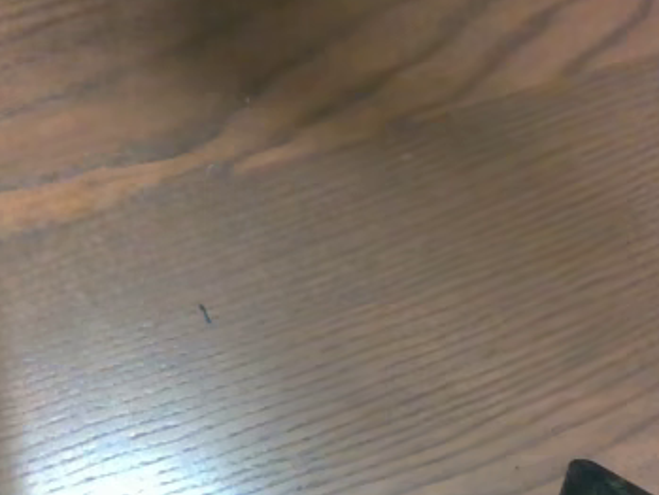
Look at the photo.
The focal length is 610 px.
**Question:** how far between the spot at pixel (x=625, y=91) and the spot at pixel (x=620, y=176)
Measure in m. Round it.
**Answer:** 0.04

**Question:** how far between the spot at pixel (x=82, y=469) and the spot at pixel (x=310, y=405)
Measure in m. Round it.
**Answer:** 0.10

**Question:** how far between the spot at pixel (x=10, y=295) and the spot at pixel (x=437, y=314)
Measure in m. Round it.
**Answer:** 0.18

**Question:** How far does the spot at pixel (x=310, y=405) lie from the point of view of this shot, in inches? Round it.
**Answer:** 10

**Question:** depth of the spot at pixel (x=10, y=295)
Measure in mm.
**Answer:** 233

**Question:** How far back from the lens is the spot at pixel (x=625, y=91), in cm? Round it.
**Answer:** 28

